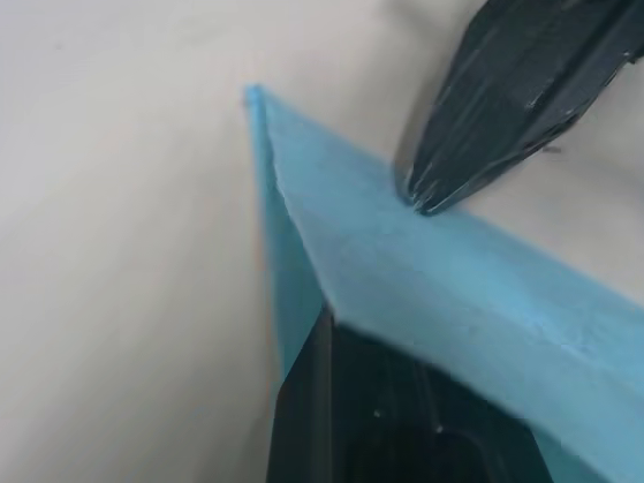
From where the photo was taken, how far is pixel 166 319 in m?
0.099

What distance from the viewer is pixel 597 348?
0.304ft

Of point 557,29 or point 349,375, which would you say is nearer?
point 349,375

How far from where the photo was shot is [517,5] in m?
0.097

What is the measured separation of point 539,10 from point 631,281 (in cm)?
6.7

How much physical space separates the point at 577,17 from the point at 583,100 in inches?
0.68

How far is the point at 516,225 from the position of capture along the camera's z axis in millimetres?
108

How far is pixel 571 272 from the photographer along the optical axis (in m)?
0.104

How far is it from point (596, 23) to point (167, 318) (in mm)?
108

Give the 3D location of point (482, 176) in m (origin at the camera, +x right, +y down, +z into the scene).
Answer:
(0.035, -0.014, 0.098)

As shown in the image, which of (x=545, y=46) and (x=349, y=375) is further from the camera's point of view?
(x=545, y=46)

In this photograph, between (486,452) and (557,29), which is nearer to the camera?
(486,452)

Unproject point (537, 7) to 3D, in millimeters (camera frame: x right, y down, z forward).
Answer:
(46, -50, 95)

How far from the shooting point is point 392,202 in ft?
0.347

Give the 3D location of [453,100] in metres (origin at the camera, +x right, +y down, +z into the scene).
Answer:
(0.029, -0.031, 0.100)

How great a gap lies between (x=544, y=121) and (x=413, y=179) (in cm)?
2.9

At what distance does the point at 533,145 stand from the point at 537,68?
16 mm

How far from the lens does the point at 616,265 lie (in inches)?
4.25

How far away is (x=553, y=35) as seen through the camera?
9.3cm

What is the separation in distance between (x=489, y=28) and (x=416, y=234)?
0.048 meters

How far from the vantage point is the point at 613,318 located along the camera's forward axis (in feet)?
0.321
